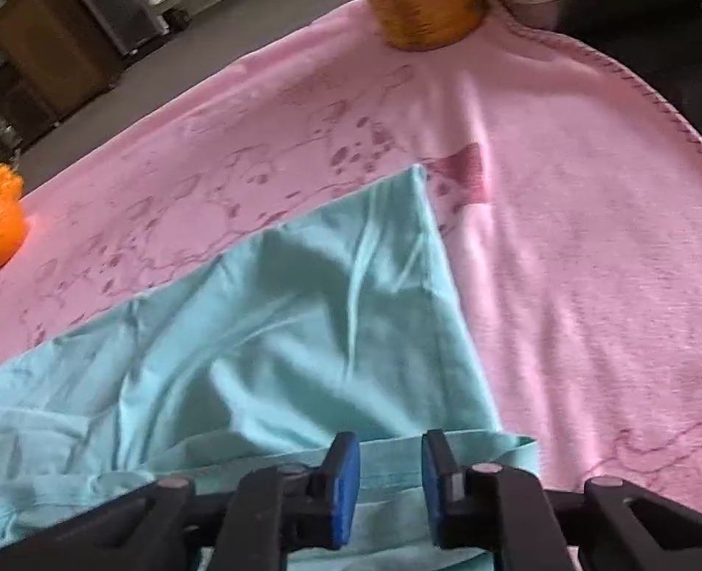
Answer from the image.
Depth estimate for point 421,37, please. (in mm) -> It's roughly 395 mm from the lens.
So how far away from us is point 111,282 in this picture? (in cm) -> 40.0 cm or so.
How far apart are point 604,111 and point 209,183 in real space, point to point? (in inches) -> I'd say 11.4 in.
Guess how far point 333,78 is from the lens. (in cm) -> I'd estimate 43.7 cm.
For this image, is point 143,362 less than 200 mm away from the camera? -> No
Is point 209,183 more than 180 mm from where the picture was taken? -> Yes
